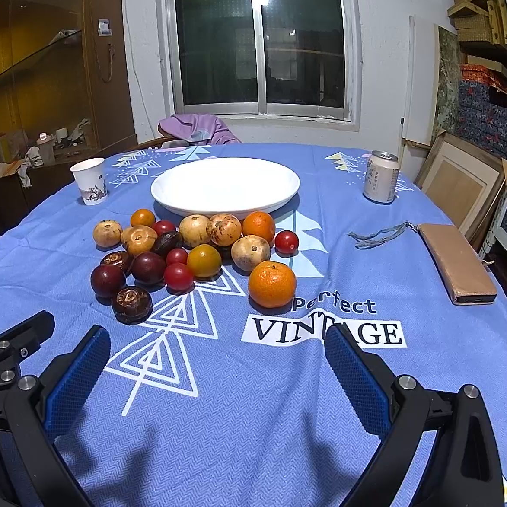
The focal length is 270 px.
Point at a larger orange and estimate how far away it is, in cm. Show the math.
Pixel: (272, 283)
Opposite edges: (248, 284), (296, 284)
Span in pixels = 296 - 248 = 48 px
Actual span ≈ 4.6 cm
Depth = focal length × actual span / span in pixels = 270 × 4.6 / 48 = 25.9 cm
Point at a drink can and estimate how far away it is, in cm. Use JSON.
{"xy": [381, 176], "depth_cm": 40.1}
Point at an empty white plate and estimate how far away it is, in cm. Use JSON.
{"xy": [225, 187], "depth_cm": 49.1}
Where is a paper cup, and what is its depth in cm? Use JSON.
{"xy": [90, 180], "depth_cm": 47.1}
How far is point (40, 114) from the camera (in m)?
1.446
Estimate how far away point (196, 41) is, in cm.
129.4
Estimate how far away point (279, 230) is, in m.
0.373
